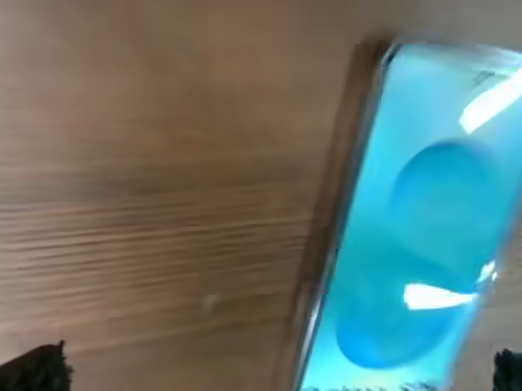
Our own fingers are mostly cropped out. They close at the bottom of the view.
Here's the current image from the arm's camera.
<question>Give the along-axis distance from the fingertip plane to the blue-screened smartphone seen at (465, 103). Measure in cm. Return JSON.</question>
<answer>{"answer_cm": 6.9}</answer>
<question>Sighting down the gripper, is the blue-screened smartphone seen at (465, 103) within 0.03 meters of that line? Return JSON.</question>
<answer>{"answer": false}</answer>
